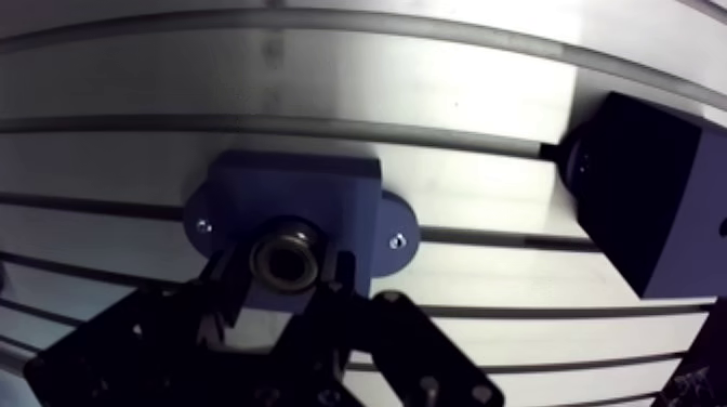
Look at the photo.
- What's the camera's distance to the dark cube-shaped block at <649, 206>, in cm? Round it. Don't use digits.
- Fourteen centimetres
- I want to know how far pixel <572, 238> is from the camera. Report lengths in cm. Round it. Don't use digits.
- Twenty-two centimetres
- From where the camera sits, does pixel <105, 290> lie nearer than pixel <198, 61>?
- Nope
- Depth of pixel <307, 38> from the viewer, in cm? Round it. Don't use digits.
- Seventeen centimetres
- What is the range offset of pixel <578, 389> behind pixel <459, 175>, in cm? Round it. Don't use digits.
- Seven centimetres
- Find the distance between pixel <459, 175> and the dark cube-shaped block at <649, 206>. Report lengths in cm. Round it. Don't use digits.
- Nine centimetres
